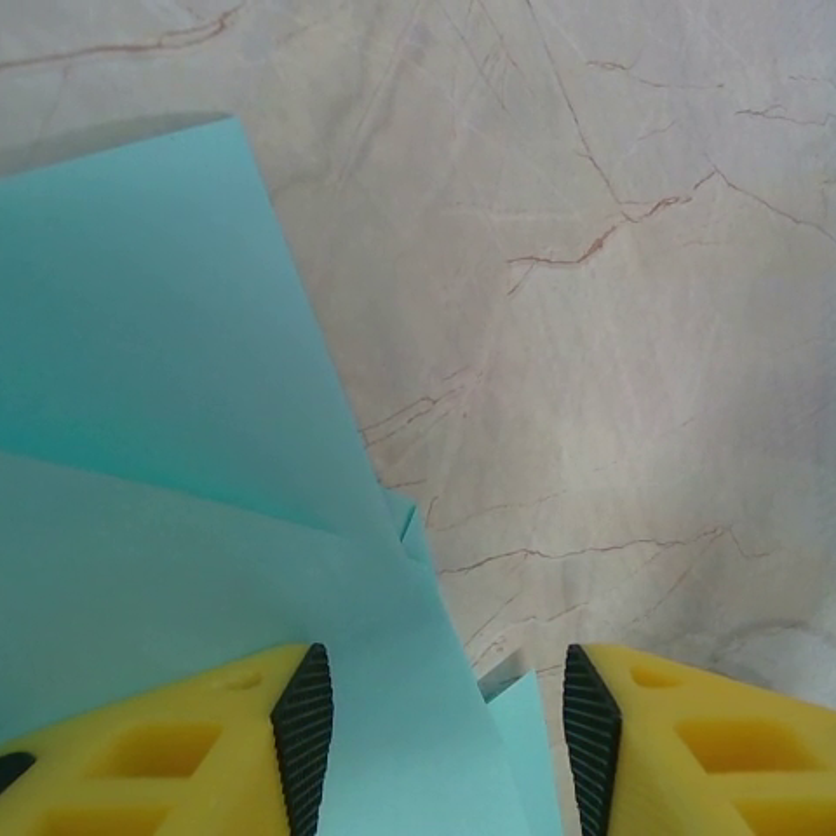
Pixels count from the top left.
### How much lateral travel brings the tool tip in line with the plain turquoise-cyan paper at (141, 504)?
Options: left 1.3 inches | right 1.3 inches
left 1.3 inches

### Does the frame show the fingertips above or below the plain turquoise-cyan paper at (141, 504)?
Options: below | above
below

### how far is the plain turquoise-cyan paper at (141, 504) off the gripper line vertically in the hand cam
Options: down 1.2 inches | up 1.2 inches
up 1.2 inches

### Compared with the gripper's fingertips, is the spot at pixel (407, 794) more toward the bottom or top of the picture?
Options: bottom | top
bottom

